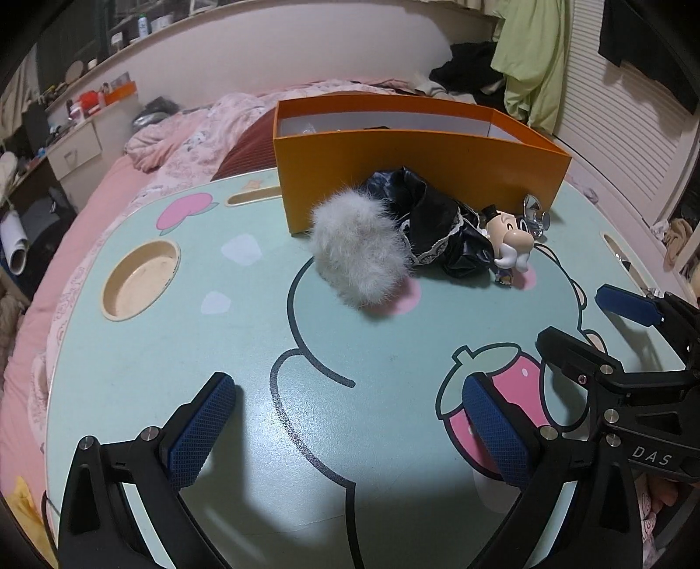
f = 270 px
deeper object, the surface at (x=183, y=215) vs the surface at (x=405, y=239) ... The surface at (x=183, y=215).
the surface at (x=261, y=416) depth estimate ... 4.1 in.
the surface at (x=148, y=389) depth from viewpoint ... 4.2 in.
the surface at (x=505, y=426) observed depth ... 2.7 in.
